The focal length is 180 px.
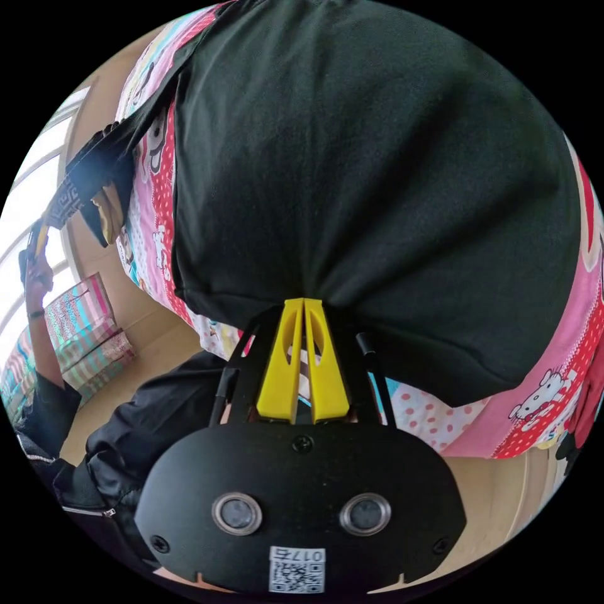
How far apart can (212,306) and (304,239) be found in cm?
12.2

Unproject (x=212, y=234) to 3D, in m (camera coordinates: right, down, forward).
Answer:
(-0.073, -0.060, 0.127)

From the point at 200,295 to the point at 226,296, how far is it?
0.124ft

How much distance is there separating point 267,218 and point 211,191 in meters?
0.05

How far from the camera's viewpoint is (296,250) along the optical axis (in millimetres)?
113

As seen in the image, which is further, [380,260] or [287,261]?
[287,261]

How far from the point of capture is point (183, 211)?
131 mm

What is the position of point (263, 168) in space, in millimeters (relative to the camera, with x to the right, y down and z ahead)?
(-22, -80, 82)

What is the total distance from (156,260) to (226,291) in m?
0.24

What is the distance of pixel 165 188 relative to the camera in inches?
6.03

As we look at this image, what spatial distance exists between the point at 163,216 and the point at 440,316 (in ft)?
1.04

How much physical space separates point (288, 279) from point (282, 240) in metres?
0.03

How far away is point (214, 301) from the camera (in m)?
0.17

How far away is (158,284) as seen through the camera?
0.30 meters

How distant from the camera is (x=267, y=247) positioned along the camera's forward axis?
118mm

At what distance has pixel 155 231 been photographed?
22.0 cm

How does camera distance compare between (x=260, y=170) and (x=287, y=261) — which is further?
(x=287, y=261)

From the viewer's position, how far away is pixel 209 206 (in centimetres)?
11.4

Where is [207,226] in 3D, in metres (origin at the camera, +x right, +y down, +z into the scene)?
(-0.077, -0.067, 0.124)

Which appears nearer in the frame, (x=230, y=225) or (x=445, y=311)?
(x=445, y=311)

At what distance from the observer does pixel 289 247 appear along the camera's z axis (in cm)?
11.3
